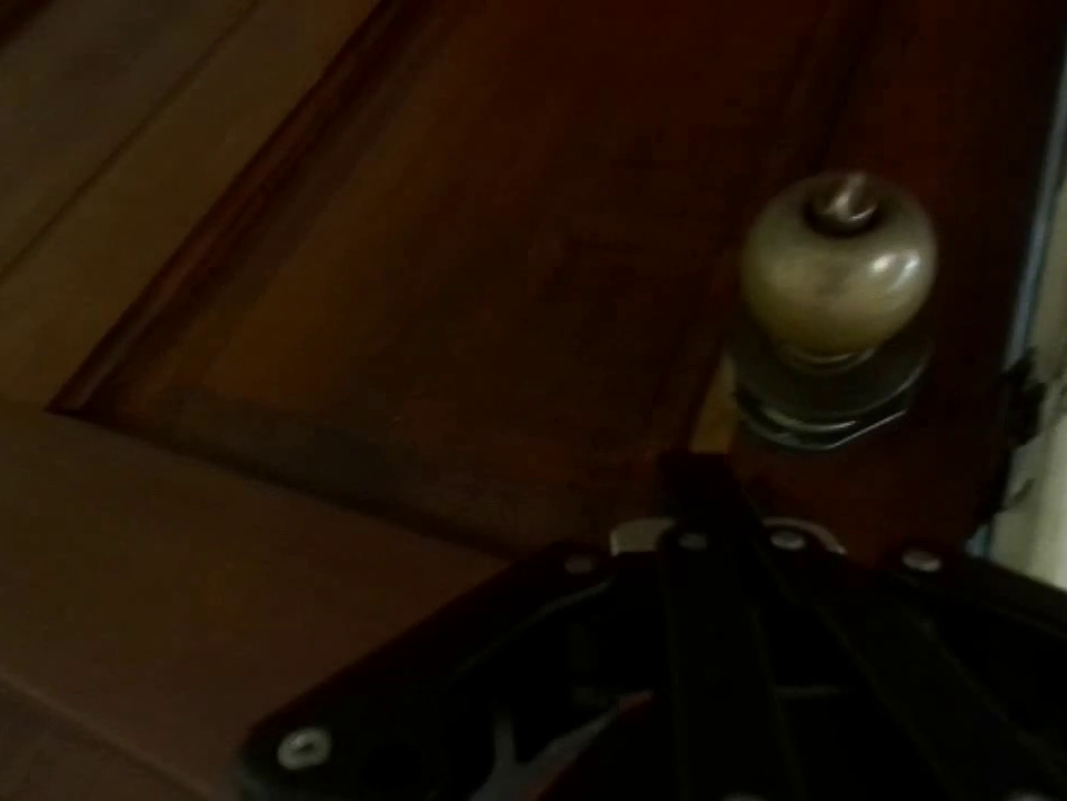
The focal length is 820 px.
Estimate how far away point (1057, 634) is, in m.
0.103
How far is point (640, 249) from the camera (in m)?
0.358
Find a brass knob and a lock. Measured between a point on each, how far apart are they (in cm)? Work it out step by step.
Brass knob: pixel (839, 248), depth ≈ 21.7 cm
Lock: pixel (829, 348), depth ≈ 23.8 cm
Gap across the image ≈ 2.6 cm
Depth gap = 23.8 - 21.7 = 2.1 cm
Straight-line distance = √(gap across the image² + depth gap²) = √(2.6² + 2.1²) = 3.3 cm
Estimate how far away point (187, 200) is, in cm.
44.6
